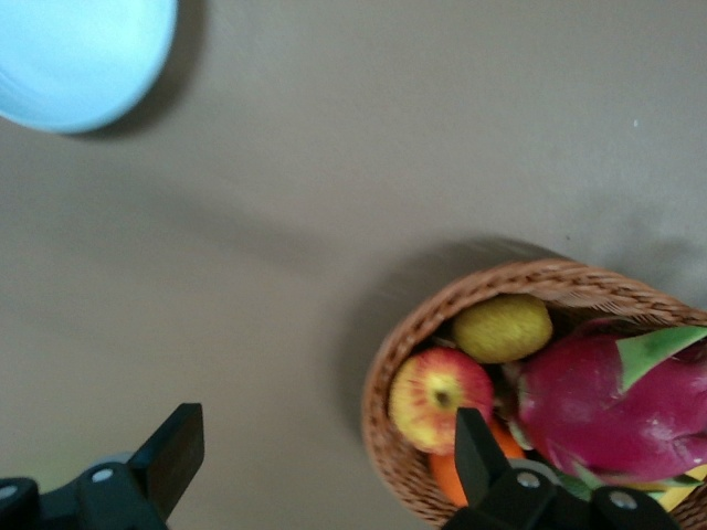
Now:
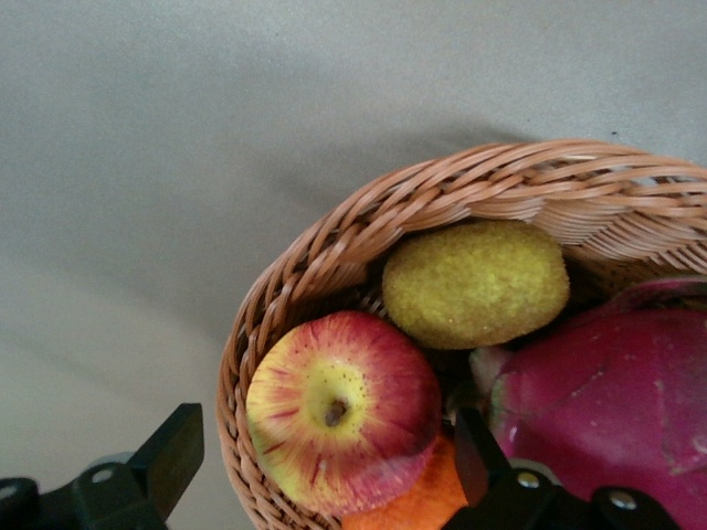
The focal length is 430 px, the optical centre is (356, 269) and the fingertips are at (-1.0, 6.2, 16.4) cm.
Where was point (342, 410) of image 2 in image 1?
[445, 398]
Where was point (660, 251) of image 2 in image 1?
[596, 304]
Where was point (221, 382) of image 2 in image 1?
[369, 392]
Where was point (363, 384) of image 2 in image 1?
[457, 384]
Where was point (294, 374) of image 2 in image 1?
[421, 382]
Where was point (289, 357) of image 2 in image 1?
[416, 373]
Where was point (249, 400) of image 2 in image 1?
[397, 397]
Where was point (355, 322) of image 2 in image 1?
[446, 353]
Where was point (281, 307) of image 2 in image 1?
[408, 349]
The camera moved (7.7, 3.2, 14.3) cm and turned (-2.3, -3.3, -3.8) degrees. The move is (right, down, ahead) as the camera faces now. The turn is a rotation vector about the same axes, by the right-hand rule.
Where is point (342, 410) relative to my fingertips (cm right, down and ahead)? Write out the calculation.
Same point in image 1: (445, 398)
Lens distortion: small
Corrected for the turn = (445, 398) rotated by (2.3, 3.3, 3.8) degrees = (462, 387)
Shift in x = 462 - 342 = 120 px
Pixels from centre = 462 - 356 = 106 px
Depth = (focal length * move right - pixels from centre * move ahead) / shift = (430 * 7.7 - 106 * 14.3) / 120 = (3311 - 1515.8) / 120 = 1795.2 / 120 = 15.0 cm
Right of the camera = (x - centre x) * depth / focal length = (342 - 356) * 15.0 / 430 = -0.5 cm
Down from the camera = (y - centre y) * depth / focal length = (410 - 269) * 15.0 / 430 = 4.9 cm
From the fingertips = (right, down, depth) - fingertips = (-0.5, 4.9, 15.0) - (-1.0, 6.2, 16.4) = (0.5, -1.3, -1.4) cm
Would the fingertips close on that exact spot? maybe
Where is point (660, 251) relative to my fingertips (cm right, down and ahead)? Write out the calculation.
Same point in image 1: (596, 304)
Lens distortion: small
Corrected for the turn = (596, 304) rotated by (2.3, 3.3, 3.8) degrees = (626, 305)
Shift in y = 305 - 251 = 54 px
Pixels from centre = 305 - 269 = 36 px
Depth = (focal length * move down - pixels from centre * move ahead) / shift = (430 * 3.2 - 36 * 14.3) / 54 = (1376 - 514.8) / 54 = 861.2 / 54 = 15.9 cm
Right of the camera = (x - centre x) * depth / focal length = (660 - 356) * 15.9 / 430 = 11.2 cm
Down from the camera = (y - centre y) * depth / focal length = (251 - 269) * 15.9 / 430 = -0.7 cm
From the fingertips = (right, down, depth) - fingertips = (11.2, -0.7, 15.9) - (-1.0, 6.2, 16.4) = (12.2, -6.9, -0.5) cm
Would the fingertips close on that exact spot? no
